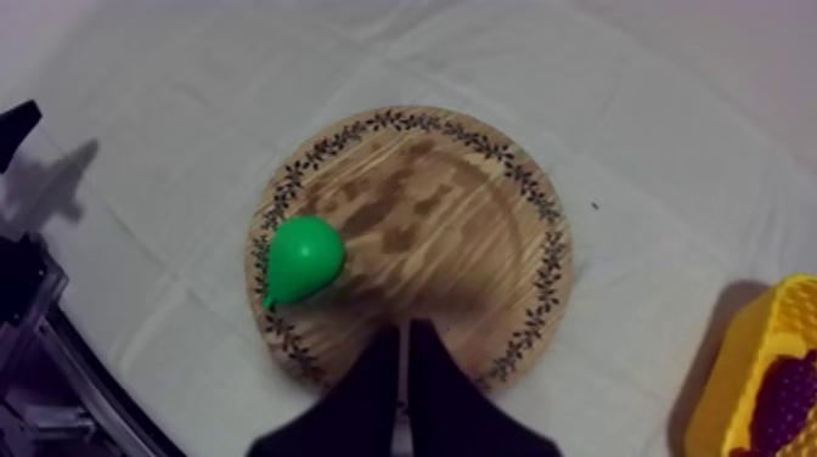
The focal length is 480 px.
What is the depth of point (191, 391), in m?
0.402
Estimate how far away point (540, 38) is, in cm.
52.6
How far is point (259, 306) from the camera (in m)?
0.418
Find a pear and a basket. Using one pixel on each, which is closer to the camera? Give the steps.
Pear: at (302, 258), depth ≈ 39.0 cm
Basket: at (730, 390), depth ≈ 32.5 cm
Compare the depths: 32.5 < 39.0
Closer: basket
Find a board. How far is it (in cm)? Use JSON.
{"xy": [462, 219], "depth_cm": 45.1}
